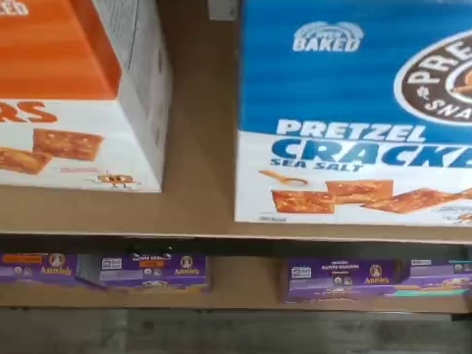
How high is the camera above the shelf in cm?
32.6 cm

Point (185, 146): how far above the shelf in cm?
0.0 cm

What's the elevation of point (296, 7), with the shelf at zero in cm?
20.7 cm

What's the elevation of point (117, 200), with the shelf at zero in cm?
0.0 cm

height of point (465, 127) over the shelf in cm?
14.7 cm

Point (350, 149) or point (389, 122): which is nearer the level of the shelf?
point (350, 149)

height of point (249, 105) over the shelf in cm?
15.6 cm

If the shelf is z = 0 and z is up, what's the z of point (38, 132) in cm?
9.9 cm

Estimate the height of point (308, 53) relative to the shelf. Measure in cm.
18.8 cm

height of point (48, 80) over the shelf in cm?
14.7 cm

